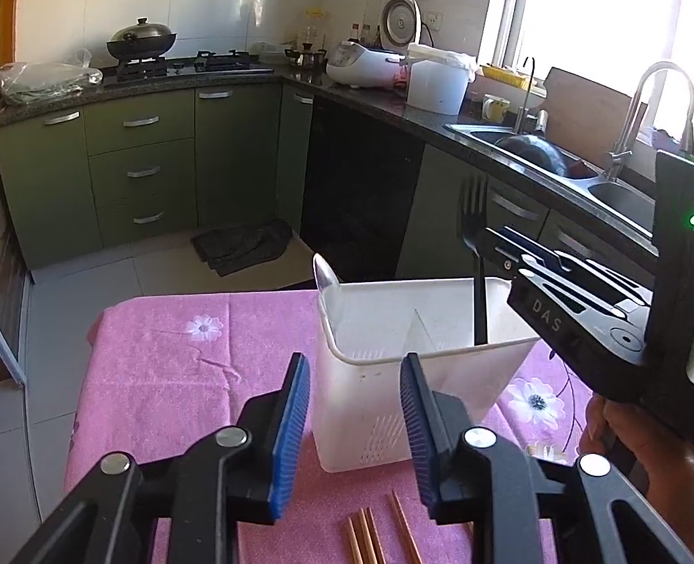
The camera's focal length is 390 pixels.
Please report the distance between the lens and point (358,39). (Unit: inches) The depth is 64.4 in.
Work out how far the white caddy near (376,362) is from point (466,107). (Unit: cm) approx 135.3 cm
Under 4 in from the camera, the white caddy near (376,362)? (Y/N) N.
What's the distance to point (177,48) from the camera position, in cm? Approximately 157.8 cm.
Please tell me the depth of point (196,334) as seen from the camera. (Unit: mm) The camera is 392 mm from point (196,334).
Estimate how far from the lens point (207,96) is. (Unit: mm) Somewhere near 1367 mm.
